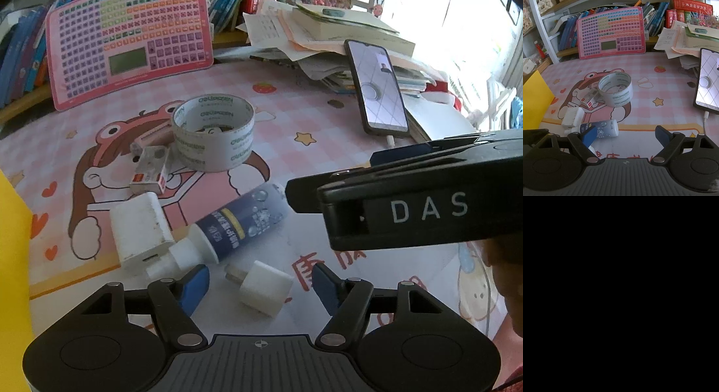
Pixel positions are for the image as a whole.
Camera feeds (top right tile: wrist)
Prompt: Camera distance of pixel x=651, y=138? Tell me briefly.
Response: About 196 mm.

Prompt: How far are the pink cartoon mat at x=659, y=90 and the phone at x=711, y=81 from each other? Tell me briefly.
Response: Roughly 136 mm in a straight line.

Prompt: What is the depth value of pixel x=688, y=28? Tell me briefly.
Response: Approximately 271 mm.

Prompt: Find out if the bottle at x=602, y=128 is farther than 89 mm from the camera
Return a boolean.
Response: true

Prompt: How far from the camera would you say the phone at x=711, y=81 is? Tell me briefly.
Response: 193 mm.

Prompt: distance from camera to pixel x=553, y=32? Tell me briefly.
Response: Roughly 471 mm.

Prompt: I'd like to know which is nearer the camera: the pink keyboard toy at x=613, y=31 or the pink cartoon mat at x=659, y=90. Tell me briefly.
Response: The pink cartoon mat is in front.

